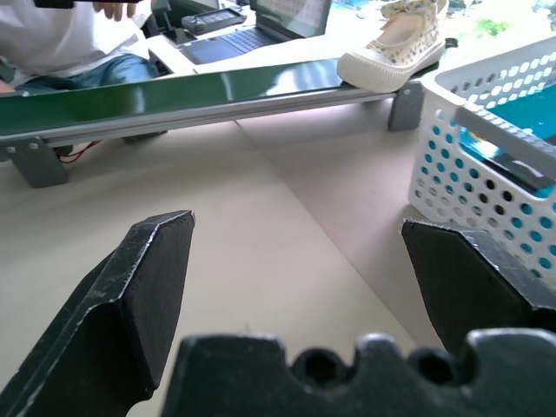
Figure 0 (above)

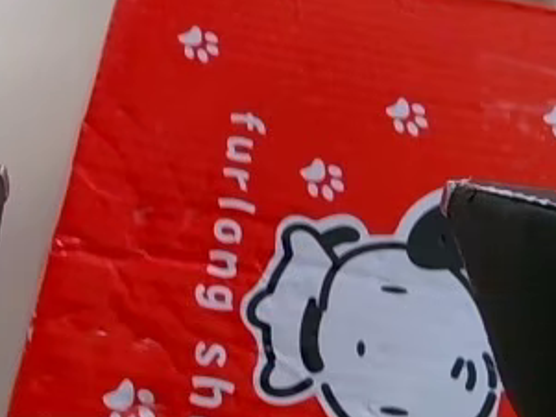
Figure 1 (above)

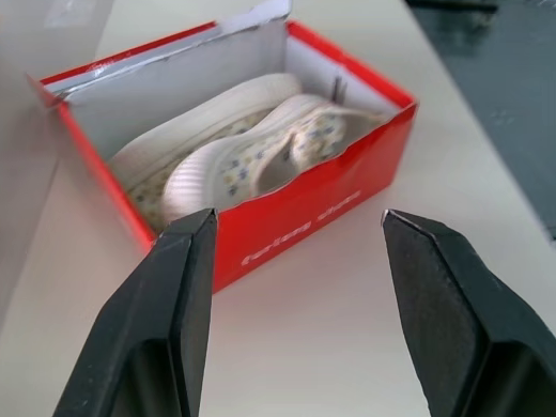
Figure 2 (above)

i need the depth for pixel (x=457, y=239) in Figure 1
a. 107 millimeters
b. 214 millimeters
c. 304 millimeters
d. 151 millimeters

a

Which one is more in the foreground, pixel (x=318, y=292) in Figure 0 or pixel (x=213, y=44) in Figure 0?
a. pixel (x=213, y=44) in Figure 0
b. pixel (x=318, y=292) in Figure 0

b

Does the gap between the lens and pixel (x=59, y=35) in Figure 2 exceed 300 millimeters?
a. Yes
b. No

a

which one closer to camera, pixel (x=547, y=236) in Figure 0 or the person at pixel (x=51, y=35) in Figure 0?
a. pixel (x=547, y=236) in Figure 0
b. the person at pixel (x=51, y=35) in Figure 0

a

